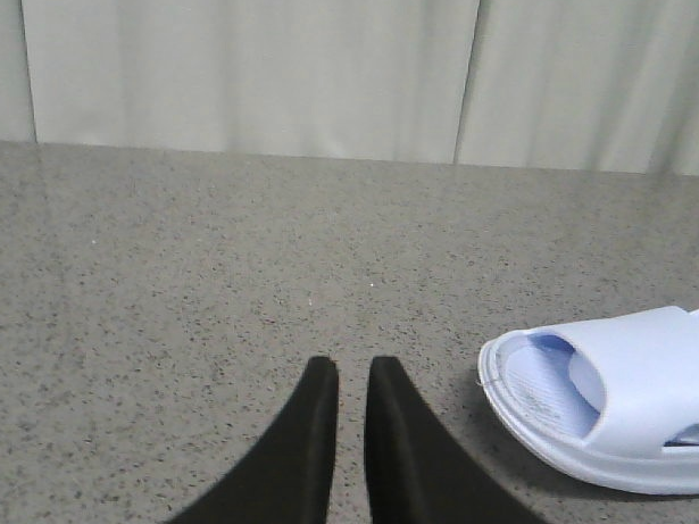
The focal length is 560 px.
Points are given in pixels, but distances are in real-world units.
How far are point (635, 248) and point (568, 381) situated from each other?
0.258 m

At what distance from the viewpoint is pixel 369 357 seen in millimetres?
336

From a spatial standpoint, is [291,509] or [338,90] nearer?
[291,509]

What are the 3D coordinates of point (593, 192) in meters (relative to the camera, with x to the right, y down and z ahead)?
(0.270, -0.077, 0.618)

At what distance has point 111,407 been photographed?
28.4 centimetres

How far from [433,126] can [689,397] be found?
428 mm

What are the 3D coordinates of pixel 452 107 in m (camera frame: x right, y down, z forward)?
(0.115, -0.172, 0.616)

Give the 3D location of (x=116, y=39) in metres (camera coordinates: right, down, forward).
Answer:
(-0.214, -0.205, 0.513)

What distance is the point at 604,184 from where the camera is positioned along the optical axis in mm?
643

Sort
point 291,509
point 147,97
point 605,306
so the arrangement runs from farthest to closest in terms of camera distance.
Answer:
point 147,97 > point 605,306 > point 291,509

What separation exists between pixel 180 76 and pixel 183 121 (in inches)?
1.75

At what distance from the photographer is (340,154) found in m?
0.622

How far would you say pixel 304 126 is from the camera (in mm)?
605

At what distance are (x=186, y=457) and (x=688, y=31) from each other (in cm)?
67.4

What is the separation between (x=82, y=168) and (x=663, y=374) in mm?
484

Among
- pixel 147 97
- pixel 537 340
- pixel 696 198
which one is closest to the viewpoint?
pixel 537 340

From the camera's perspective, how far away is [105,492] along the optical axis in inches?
9.63

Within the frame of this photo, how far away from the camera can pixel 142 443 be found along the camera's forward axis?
0.878 feet

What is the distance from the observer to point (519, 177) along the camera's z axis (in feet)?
2.074

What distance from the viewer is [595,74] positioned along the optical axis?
640 millimetres

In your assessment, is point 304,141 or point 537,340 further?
point 304,141

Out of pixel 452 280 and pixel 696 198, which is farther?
pixel 696 198

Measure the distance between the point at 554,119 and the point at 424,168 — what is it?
175mm
